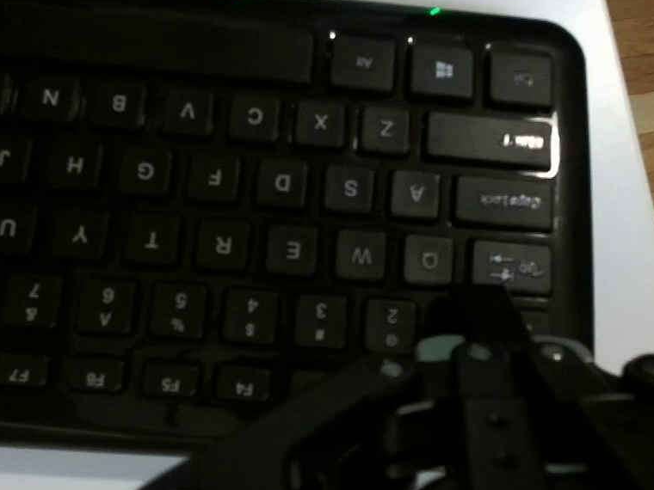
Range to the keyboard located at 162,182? ~17.4 cm
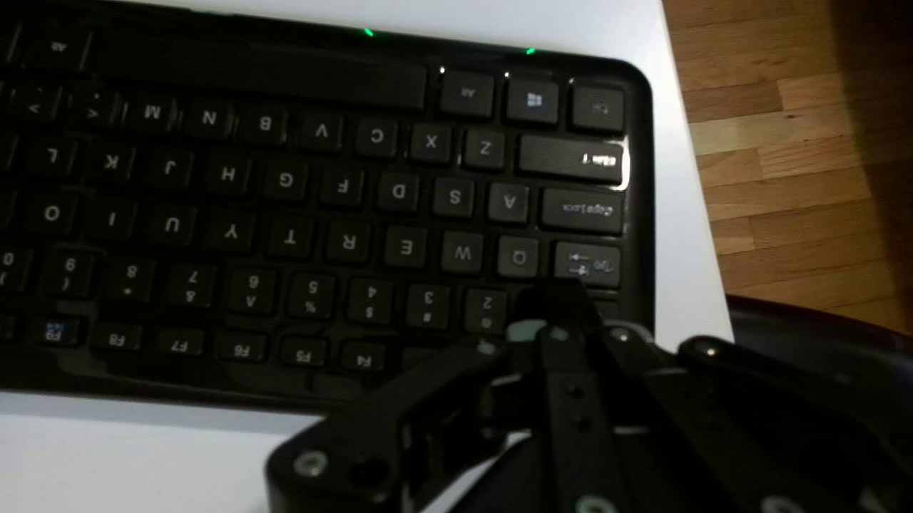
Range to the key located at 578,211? ~18.0 cm
